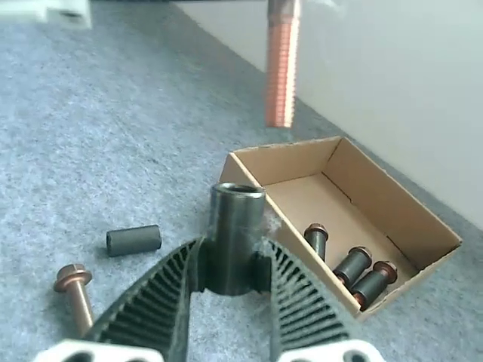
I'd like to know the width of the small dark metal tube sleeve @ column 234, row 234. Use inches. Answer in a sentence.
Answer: A gripper closing on the small dark metal tube sleeve @ column 234, row 234 needs an opening of about 0.7 in.
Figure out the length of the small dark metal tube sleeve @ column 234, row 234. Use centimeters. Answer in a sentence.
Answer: At its longest, the small dark metal tube sleeve @ column 234, row 234 measures roughly 3.6 cm.
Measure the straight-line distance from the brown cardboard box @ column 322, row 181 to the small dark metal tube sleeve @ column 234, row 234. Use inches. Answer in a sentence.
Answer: The distance of the brown cardboard box @ column 322, row 181 from the small dark metal tube sleeve @ column 234, row 234 is about 11.3 in.
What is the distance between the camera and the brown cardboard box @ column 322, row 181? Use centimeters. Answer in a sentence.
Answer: In camera coordinates, the brown cardboard box @ column 322, row 181 has a depth of 37.9 cm.
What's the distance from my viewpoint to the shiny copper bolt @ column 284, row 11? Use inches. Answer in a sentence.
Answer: The shiny copper bolt @ column 284, row 11 is at a depth of 3.8 in.
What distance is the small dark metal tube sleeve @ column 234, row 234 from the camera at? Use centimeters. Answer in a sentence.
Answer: The small dark metal tube sleeve @ column 234, row 234 appears at a camera distance of 10.6 cm.
